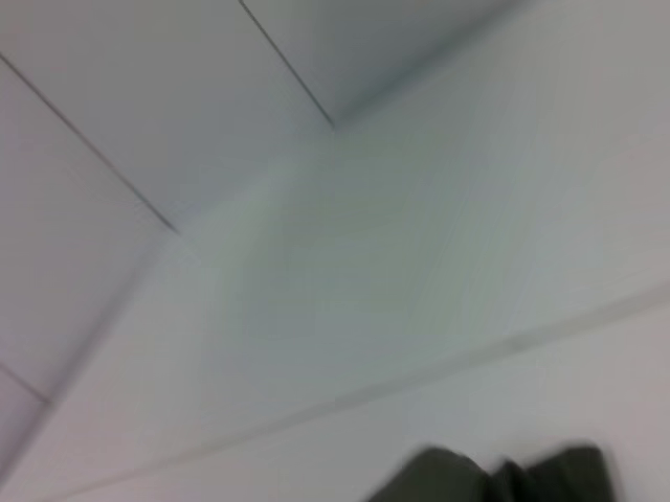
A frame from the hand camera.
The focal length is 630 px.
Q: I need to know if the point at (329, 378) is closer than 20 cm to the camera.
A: no
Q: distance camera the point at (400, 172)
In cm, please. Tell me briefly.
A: 76.9 cm, roughly.
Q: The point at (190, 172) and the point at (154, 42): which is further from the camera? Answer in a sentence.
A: It would be the point at (190, 172).
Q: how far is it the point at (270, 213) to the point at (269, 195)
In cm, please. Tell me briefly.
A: About 4.1 cm, straight-line.
